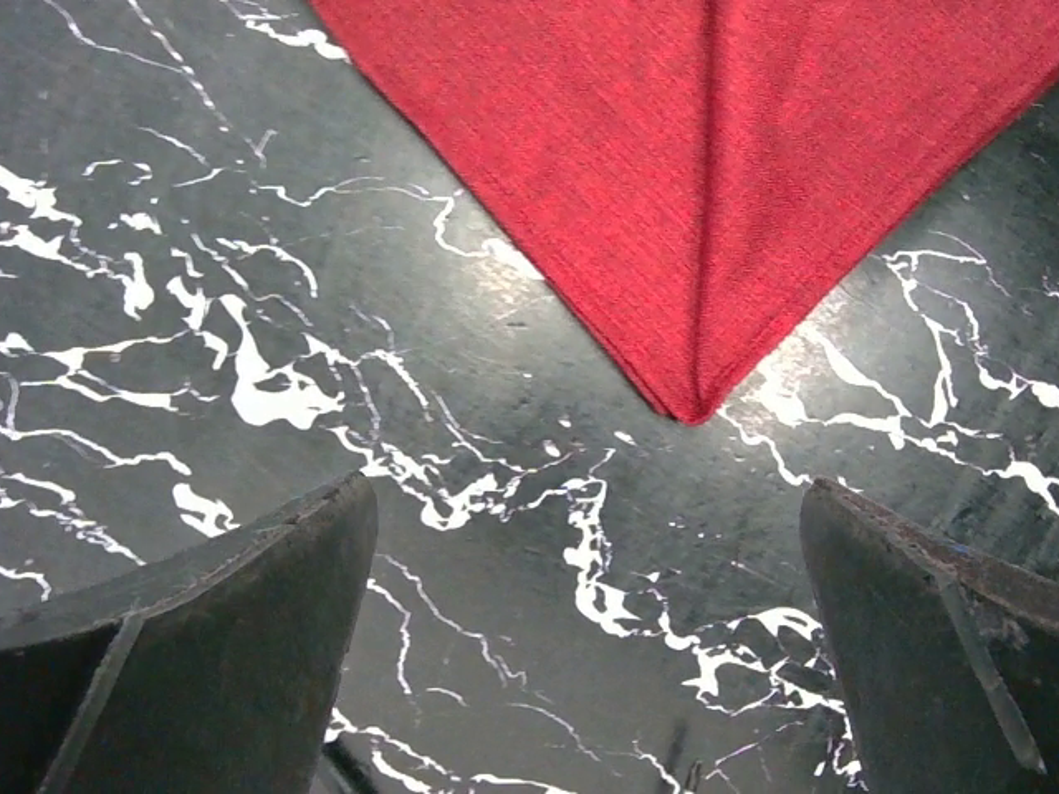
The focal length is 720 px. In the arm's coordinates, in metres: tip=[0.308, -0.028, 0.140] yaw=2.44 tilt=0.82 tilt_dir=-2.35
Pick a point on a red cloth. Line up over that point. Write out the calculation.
Red cloth: at (695, 144)
Where the gripper would land: (561, 429)
Error right in the image ≈ 0.050 m
Error up in the image ≈ 0.108 m
Image right, in the arm's axes = (cos(yaw), sin(yaw)) = (cos(2.44), sin(2.44)) = (-0.764, 0.645)
Image up, in the arm's axes = (-sin(yaw), cos(yaw)) = (-0.645, -0.764)
Move = error right × image right + error up × image up = 0.050 × (-0.764, 0.645) + 0.108 × (-0.645, -0.764) = (-0.108, -0.050) m
Goal = tip + move = (0.308, -0.028) + (-0.108, -0.050) = (0.200, -0.078) m
Distance to move = √((-0.108)² + (-0.050)²) = 0.119 m
Lined up already (within 0.02 m)? 0.119 ≥ 0.02, so no
